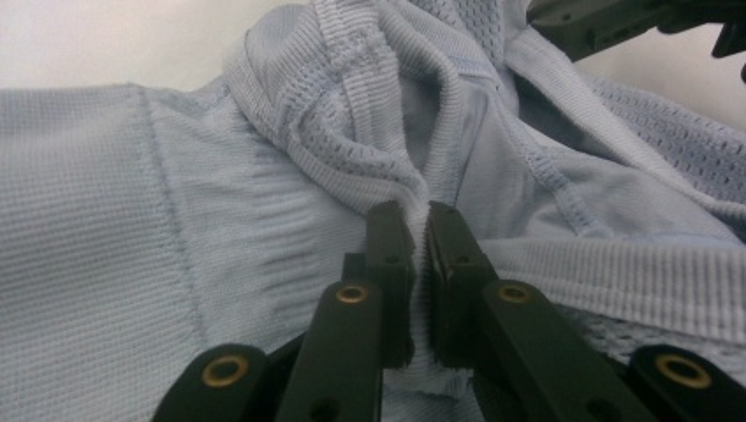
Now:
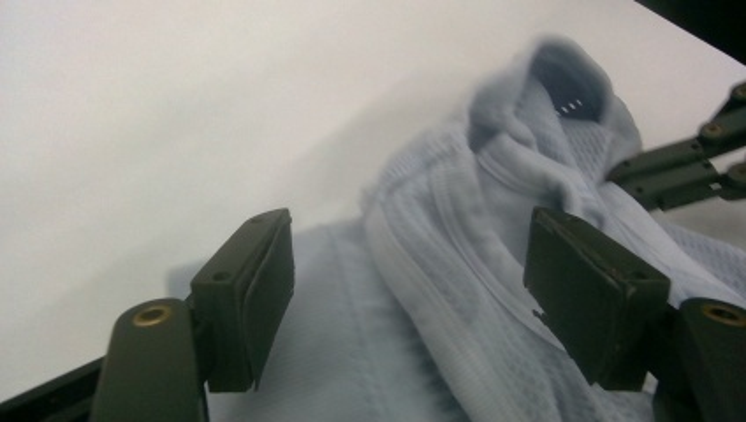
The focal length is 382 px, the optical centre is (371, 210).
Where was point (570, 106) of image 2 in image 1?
out of view
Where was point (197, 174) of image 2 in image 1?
out of view
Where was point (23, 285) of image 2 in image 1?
out of view
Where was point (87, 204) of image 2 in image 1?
out of view
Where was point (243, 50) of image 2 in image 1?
out of view
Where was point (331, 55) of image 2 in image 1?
out of view
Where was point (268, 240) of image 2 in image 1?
on the gripper
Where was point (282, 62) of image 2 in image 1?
out of view
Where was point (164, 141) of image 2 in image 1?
out of view
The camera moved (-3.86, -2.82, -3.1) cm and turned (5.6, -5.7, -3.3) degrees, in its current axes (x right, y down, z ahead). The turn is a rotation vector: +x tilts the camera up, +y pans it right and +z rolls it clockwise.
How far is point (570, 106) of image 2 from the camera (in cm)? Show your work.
In image 1: out of view, so can't triangulate
Estimated depth ≈ 19.1 cm
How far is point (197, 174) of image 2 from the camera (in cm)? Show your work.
In image 1: out of view, so can't triangulate
Estimated depth ≈ 16.5 cm
